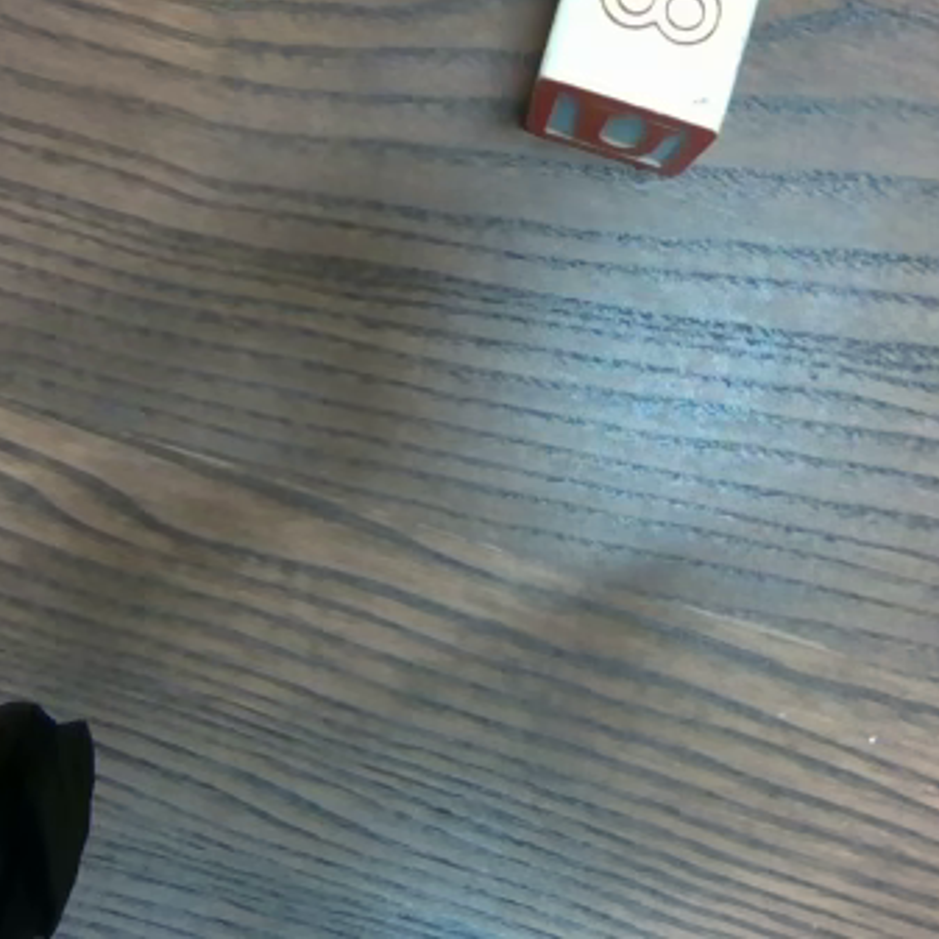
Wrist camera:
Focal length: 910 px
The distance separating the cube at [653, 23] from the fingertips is 11.0 centimetres.
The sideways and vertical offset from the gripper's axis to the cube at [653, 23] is 2.4 centimetres right and 6.9 centimetres up.
